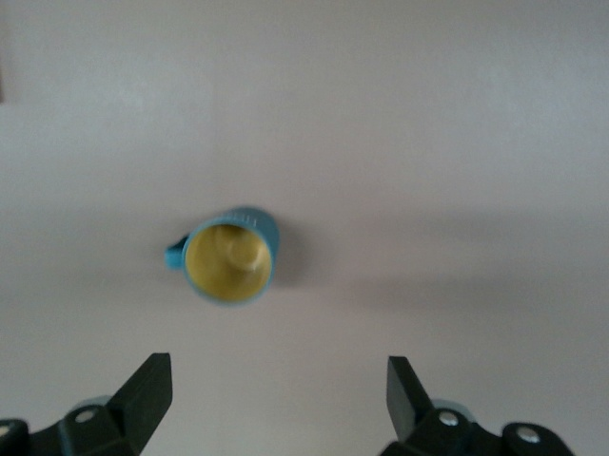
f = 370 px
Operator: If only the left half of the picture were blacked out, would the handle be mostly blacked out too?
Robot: yes
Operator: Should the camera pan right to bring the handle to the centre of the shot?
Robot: no
